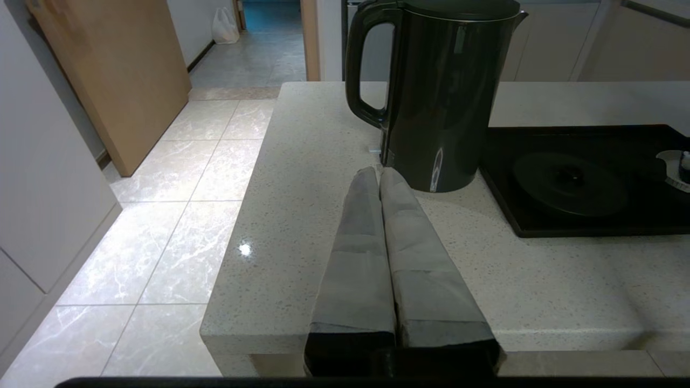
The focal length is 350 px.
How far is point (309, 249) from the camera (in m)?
0.401
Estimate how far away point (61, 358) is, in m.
1.199
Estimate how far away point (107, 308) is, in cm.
134.1
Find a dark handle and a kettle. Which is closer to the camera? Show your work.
Dark handle: at (370, 115), depth ≈ 46.5 cm
Kettle: at (454, 33), depth ≈ 35.2 cm
Comparison: 35.2 < 46.5
Closer: kettle
